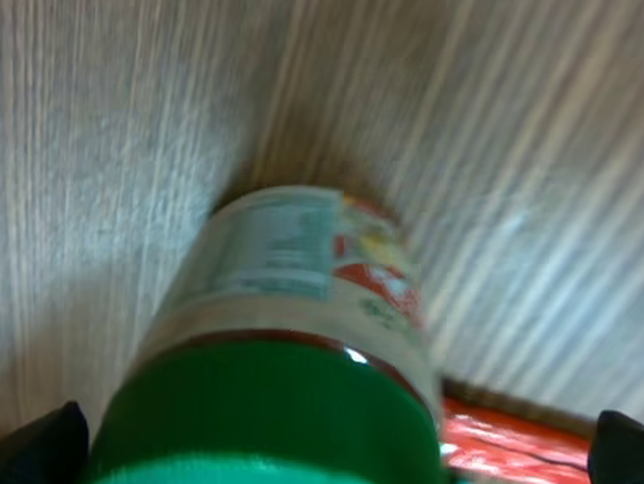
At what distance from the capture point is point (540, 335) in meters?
0.161

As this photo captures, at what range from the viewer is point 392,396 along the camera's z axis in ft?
0.278

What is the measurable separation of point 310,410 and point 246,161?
0.079 m

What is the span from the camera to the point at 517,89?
0.122 metres

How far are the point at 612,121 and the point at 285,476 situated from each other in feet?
0.365

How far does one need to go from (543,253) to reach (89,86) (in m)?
0.128

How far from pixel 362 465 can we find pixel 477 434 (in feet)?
0.403

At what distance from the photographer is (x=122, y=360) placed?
7.14 inches

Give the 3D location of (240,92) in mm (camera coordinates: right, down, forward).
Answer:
(-20, -36, 128)

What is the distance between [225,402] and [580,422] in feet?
0.509

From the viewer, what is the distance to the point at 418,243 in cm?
14.7

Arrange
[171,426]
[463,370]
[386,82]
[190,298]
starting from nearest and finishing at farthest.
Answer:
[171,426], [190,298], [386,82], [463,370]

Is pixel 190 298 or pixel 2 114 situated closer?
pixel 190 298

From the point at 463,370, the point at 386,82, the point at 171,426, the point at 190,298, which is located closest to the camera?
the point at 171,426

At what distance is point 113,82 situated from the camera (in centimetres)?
12.9

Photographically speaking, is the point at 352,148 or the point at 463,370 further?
the point at 463,370

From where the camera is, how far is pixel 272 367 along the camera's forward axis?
0.081 m

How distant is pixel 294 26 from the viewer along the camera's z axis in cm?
11.8

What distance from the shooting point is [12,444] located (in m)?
0.078

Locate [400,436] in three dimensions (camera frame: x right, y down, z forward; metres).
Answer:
(0.012, 0.030, 0.080)

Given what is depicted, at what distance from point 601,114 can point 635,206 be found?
2.9 cm

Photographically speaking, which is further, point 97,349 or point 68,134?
point 97,349

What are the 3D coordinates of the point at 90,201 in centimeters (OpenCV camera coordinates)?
(-6.5, -1.1, 14.8)
